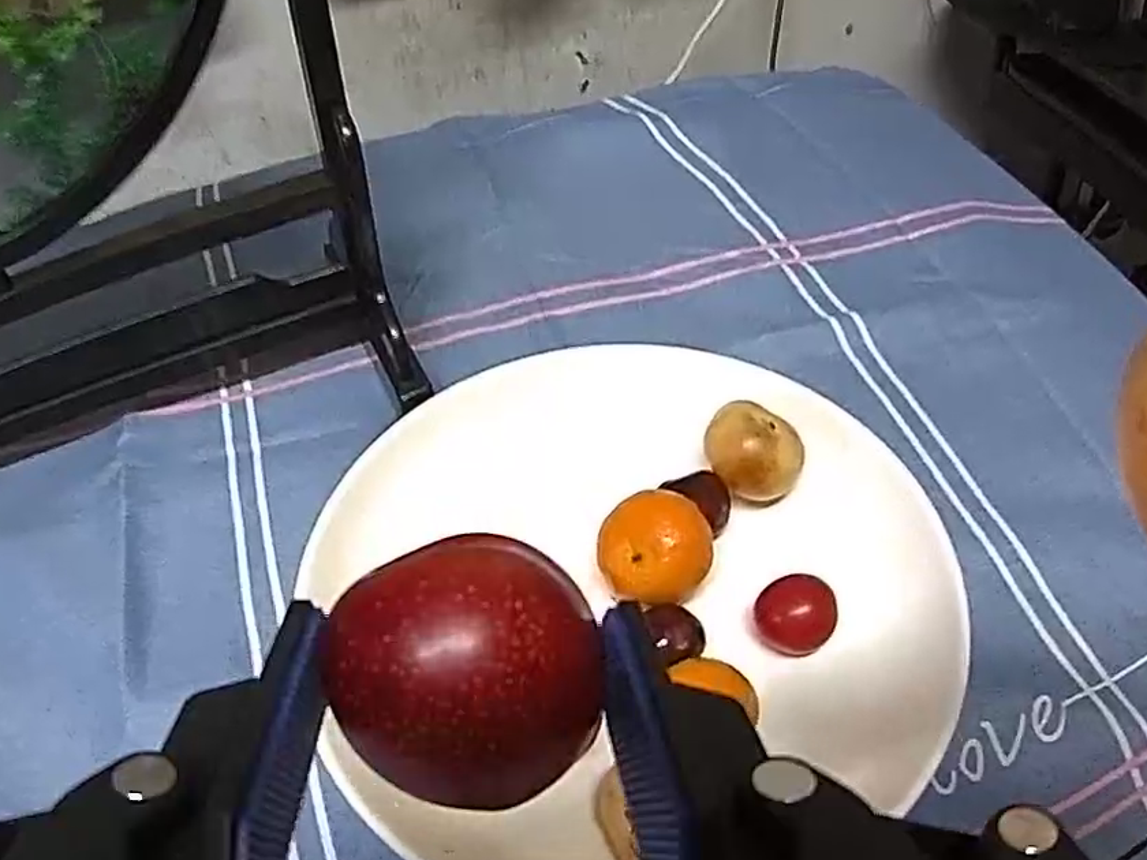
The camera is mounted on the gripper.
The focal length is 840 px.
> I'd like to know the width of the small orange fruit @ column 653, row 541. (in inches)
about 1.7 inches
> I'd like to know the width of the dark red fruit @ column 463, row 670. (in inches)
about 1.5 inches
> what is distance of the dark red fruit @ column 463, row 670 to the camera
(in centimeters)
about 10.1 centimeters
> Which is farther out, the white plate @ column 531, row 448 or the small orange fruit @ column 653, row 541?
the white plate
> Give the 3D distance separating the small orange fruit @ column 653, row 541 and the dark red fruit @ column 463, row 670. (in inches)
about 8.4 inches
